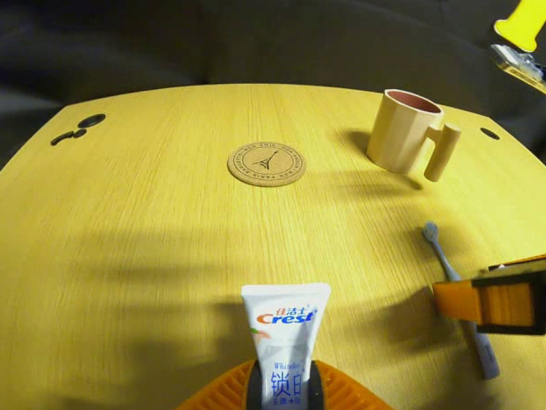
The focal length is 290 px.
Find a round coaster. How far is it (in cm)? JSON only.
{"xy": [267, 164], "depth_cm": 30.9}
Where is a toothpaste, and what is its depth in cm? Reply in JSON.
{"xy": [283, 307], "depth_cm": 13.0}
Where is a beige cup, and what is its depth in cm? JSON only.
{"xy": [410, 117], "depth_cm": 26.8}
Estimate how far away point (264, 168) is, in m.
0.302
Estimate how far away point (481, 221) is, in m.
0.299
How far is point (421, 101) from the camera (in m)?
0.299
